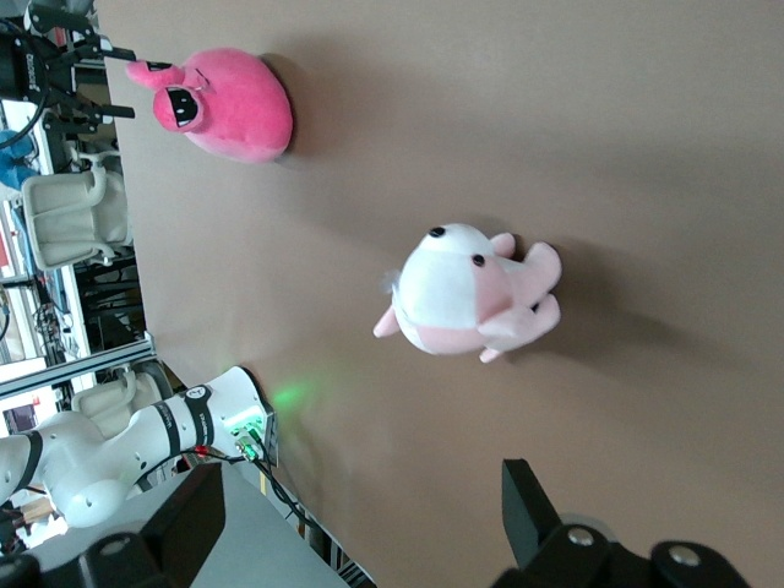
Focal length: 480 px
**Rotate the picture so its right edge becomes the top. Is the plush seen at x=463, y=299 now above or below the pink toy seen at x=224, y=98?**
Above.

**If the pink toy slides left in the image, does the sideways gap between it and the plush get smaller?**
No.

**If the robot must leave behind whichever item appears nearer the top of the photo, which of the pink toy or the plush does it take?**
The plush.

